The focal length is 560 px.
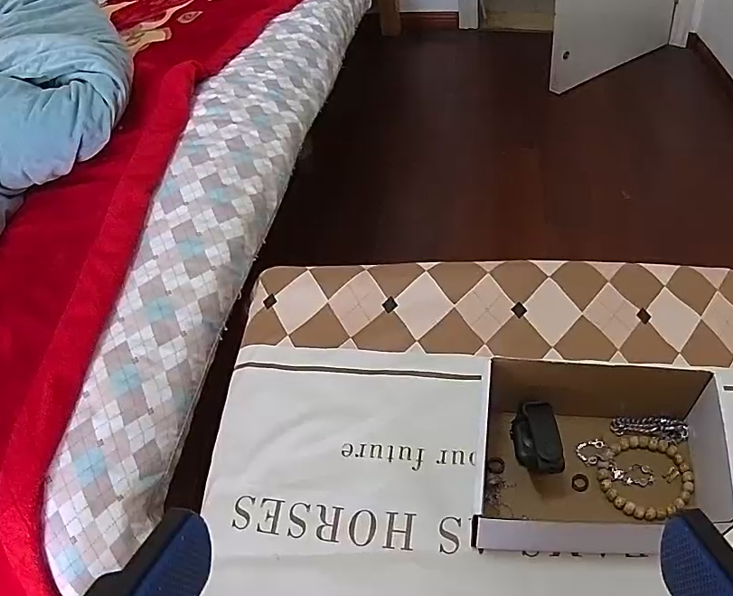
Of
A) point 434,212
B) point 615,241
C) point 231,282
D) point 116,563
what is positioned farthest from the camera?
point 434,212

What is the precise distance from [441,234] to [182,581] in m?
1.184

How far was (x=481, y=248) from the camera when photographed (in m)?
1.200

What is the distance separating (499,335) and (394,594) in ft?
0.800

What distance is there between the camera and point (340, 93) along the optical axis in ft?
5.768

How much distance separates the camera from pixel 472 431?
1.405ft

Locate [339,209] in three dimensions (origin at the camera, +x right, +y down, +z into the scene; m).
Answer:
(-0.068, -0.217, 1.351)

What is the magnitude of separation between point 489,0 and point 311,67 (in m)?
1.749

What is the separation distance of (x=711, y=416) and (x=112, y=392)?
1.679 feet

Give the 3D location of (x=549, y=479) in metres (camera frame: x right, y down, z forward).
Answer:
(0.138, 0.138, 0.390)

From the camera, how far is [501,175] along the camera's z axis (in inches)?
53.93

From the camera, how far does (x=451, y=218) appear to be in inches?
50.23

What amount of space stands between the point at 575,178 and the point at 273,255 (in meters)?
0.774

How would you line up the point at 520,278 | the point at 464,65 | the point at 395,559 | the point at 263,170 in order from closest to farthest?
1. the point at 395,559
2. the point at 520,278
3. the point at 263,170
4. the point at 464,65

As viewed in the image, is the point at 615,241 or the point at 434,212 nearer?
the point at 615,241

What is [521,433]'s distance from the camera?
408mm

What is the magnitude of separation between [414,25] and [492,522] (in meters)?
2.155

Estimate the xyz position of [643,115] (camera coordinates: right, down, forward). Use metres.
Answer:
(0.847, -0.594, 1.519)

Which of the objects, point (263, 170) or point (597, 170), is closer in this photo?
point (263, 170)

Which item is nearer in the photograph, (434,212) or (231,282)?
(231,282)

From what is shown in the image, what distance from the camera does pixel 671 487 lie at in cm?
36.5

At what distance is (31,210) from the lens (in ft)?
2.201

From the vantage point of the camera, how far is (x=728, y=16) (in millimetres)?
1482
